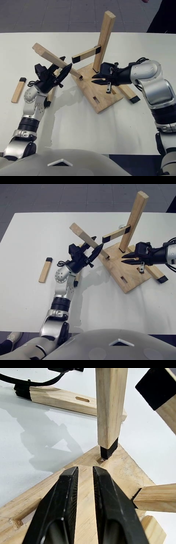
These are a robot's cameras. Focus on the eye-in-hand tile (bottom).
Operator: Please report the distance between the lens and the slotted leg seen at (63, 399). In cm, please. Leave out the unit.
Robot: 23.8
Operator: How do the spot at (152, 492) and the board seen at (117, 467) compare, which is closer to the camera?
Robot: spot at (152, 492)
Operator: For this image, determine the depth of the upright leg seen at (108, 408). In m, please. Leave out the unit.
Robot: 0.116
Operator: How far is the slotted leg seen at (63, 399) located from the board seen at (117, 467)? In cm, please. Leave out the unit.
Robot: 17.7
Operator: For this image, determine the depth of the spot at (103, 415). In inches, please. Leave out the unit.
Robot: 4.9
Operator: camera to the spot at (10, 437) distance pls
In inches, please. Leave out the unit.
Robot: 7.5
